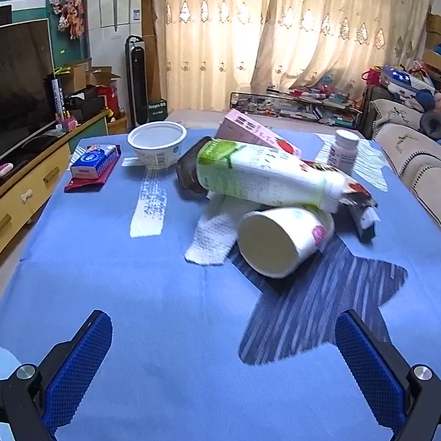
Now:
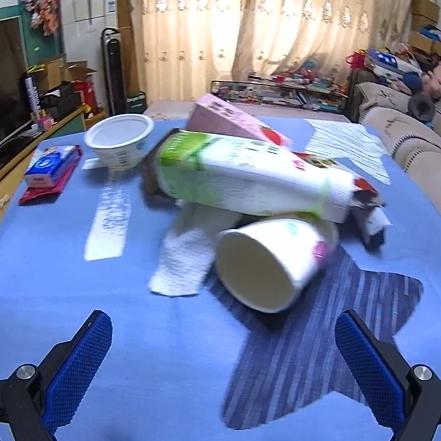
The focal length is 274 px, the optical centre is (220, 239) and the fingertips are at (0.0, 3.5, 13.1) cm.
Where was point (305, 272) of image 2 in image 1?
[306, 248]
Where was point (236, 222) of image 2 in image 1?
[256, 209]
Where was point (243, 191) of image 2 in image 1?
[262, 185]
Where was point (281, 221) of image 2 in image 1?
[289, 209]
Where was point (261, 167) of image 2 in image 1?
[276, 168]
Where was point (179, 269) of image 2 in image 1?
[209, 244]
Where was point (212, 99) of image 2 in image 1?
[237, 114]
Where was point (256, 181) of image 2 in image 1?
[272, 178]
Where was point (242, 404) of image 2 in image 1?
[255, 346]
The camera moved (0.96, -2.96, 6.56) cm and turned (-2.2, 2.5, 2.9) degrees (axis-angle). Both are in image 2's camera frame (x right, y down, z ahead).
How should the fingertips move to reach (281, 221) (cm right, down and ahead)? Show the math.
Same point in image 1: (289, 209)
Lens distortion: too large to triangulate
Depth by eye ≈ 19.5 cm
Right of the camera = (x − centre x) × depth / focal length = (281 − 220) × 19.5 / 274 = 4.3 cm
Down from the camera = (y − centre y) × depth / focal length = (221 − 239) × 19.5 / 274 = -1.3 cm
From the fingertips = (right, down, depth) − fingertips = (4.3, -1.3, 19.5) − (0.0, 3.5, 13.1) = (4.3, -4.8, 6.4) cm
Would closing now pinch that exact spot? no
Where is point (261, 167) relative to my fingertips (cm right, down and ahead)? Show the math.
Same point in image 1: (276, 168)
Lens distortion: too large to triangulate
Depth by eye ≈ 18.7 cm
Right of the camera ≈ 3.0 cm
Down from the camera ≈ -5.1 cm
From the fingertips = (right, down, depth) − fingertips = (3.0, -5.1, 18.7) − (0.0, 3.5, 13.1) = (3.0, -8.6, 5.6) cm
Would closing now pinch that exact spot? no
